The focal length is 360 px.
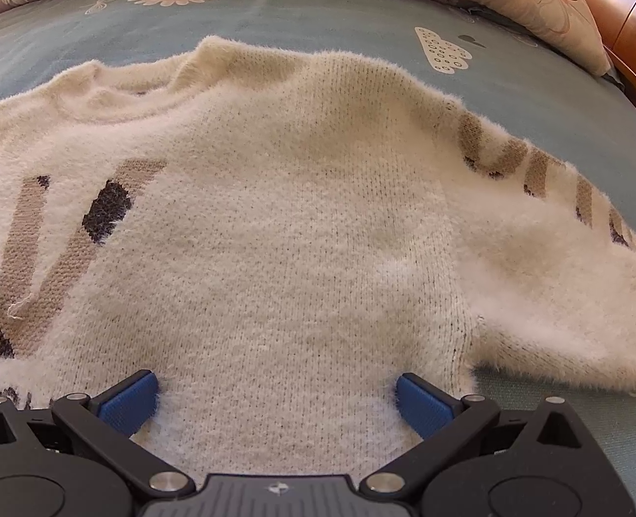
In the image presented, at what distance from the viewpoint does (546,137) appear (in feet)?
0.958

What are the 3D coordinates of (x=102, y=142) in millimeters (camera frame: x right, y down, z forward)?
(-134, -78, 197)

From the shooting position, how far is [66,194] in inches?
6.82

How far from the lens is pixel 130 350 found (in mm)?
131

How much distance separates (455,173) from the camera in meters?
0.212

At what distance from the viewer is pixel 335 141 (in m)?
0.204

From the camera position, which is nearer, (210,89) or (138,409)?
(138,409)

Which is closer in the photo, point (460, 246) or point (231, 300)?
point (231, 300)

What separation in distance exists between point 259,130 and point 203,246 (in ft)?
0.278

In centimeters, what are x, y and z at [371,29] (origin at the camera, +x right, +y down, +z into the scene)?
(6.8, -26.8, 36.8)

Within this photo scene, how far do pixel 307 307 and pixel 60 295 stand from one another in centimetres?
11.5

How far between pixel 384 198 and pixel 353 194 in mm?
17

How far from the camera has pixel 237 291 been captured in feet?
0.499

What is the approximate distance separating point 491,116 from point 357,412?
0.283 meters

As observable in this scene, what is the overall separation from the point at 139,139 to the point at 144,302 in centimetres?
11.2

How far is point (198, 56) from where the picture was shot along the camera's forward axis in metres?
0.233

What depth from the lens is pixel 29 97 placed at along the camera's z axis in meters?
0.220

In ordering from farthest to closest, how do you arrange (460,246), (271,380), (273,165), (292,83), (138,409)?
(292,83) > (273,165) > (460,246) > (271,380) > (138,409)

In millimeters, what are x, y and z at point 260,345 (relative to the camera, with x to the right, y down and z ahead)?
(-23, 34, 140)

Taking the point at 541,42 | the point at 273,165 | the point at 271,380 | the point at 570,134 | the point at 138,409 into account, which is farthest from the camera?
the point at 541,42

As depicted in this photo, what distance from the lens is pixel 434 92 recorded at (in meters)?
0.215

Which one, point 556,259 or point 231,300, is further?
point 556,259

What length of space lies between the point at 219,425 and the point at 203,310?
0.158ft
